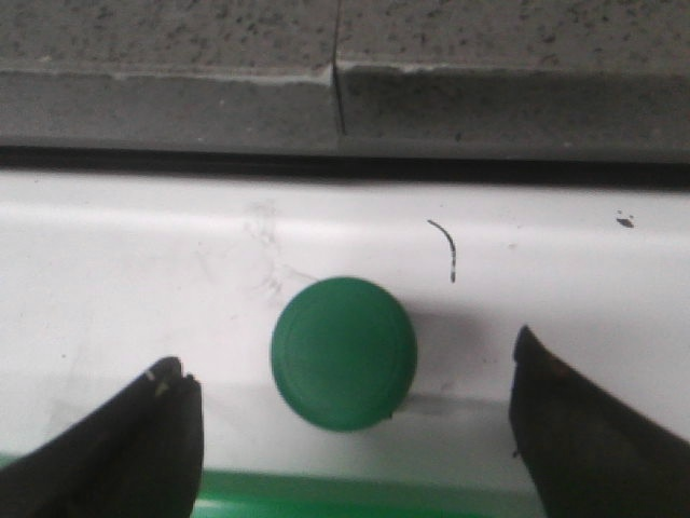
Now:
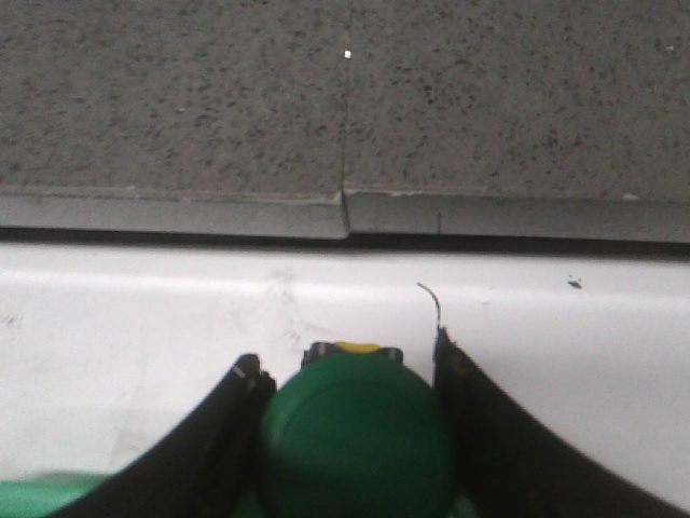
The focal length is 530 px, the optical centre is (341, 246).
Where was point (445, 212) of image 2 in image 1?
[476, 102]
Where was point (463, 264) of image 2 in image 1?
[485, 199]
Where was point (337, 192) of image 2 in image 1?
[328, 66]
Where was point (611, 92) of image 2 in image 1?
out of view
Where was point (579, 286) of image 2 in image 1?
[631, 225]
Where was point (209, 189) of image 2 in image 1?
[150, 60]
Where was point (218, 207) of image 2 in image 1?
[164, 91]
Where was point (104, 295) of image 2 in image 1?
[43, 231]
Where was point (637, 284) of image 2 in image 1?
out of view
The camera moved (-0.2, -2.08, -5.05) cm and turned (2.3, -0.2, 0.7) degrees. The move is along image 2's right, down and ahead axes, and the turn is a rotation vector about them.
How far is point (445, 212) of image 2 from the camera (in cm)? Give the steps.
In image 1: (476, 102)
Lens distortion: small
Corrected for the turn = (476, 102) rotated by (-2.3, 0.2, -0.7) degrees = (475, 123)
Shift in y = 123 − 212 = -89 px
Pixels from centre = 123 − 246 = -123 px
Depth = (focal length × move down − pixels from centre × move ahead) / shift = (530 × (-2.08) − (-123) × (-5.05)) / (-89) = (-1102.4 − 621.15) / (-89) = -1723.55 / (-89) = 19.4 cm
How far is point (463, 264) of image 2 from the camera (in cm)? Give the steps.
In image 1: (485, 199)
Lens distortion: small
Corrected for the turn = (485, 199) rotated by (-2.3, 0.2, -0.7) degrees = (486, 219)
Shift in y = 219 − 264 = -45 px
Pixels from centre = 219 − 246 = -27 px
Depth = (focal length × move down − pixels from centre × move ahead) / shift = (530 × (-2.08) − (-27) × (-5.05)) / (-45) = (-1102.4 − 136.35) / (-45) = -1238.75 / (-45) = 27.5 cm
